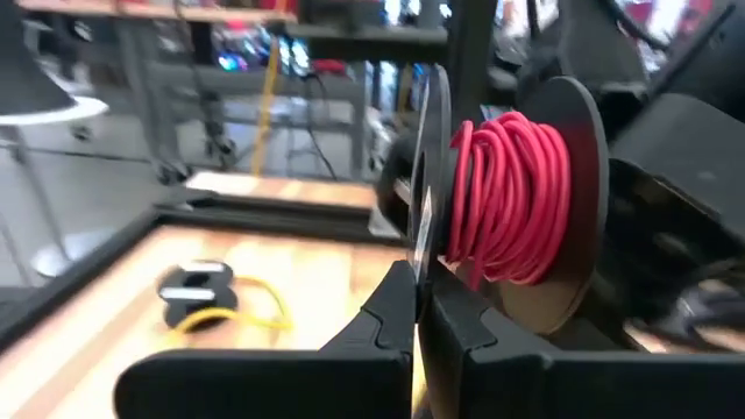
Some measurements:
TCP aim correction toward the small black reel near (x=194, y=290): 176 mm to the left / 128 mm down.
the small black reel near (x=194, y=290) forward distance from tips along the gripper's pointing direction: 201 mm.
